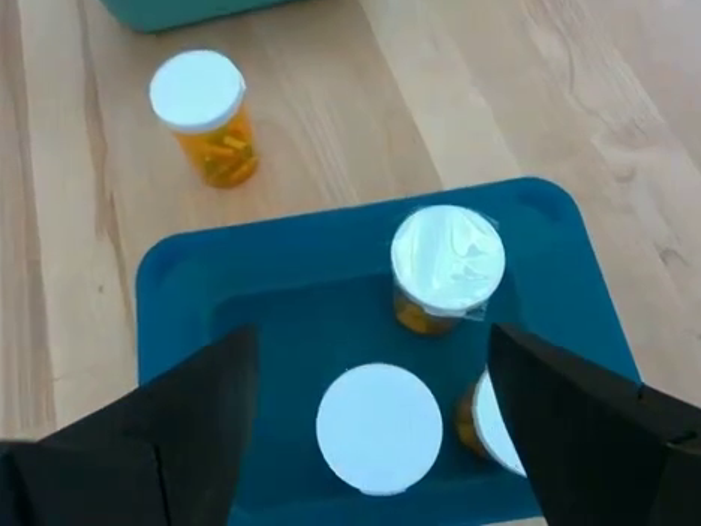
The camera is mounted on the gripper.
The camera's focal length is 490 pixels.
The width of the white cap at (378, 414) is 4.3 centimeters.
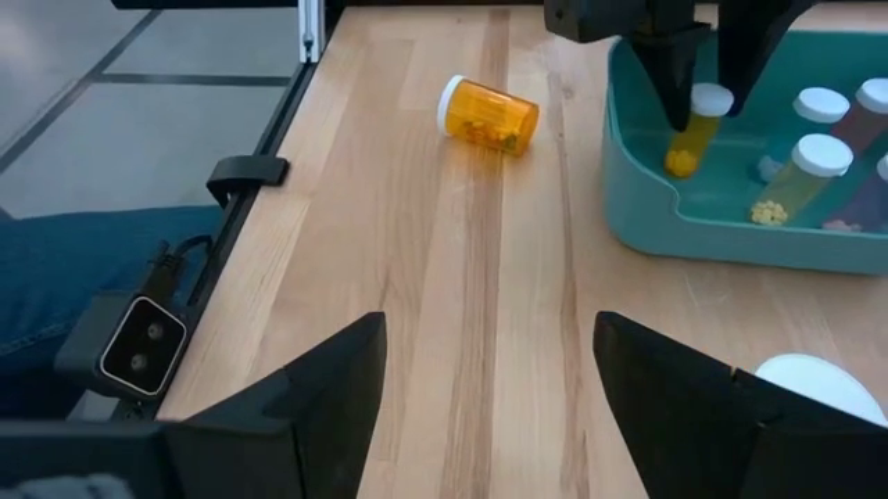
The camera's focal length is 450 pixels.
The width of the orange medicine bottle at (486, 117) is 4.0 centimeters.
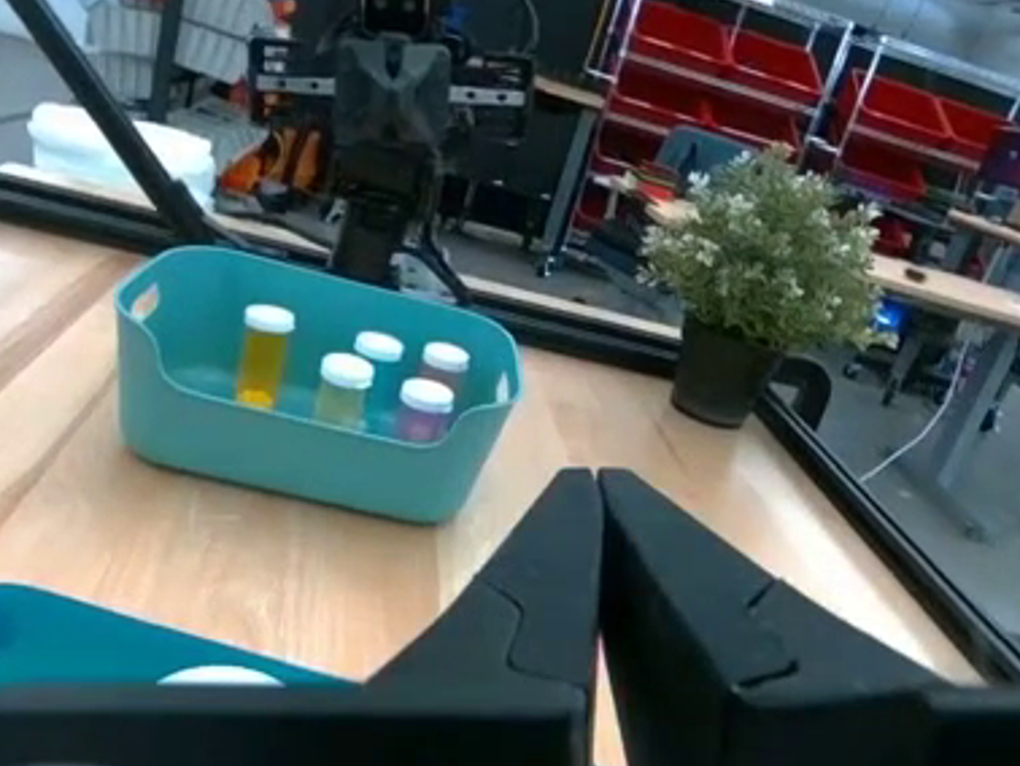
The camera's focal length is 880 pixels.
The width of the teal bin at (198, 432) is 18.0 centimeters.
